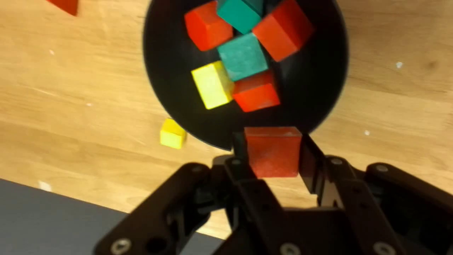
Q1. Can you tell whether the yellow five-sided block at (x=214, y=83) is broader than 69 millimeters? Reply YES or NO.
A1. NO.

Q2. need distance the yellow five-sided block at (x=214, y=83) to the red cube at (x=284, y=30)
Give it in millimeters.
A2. 79 millimeters.

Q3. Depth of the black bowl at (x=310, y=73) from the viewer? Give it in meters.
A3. 0.248 meters.

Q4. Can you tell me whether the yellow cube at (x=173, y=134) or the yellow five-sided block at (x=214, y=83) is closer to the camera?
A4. The yellow five-sided block.

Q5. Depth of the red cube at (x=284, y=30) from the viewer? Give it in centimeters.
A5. 20.9 centimeters.

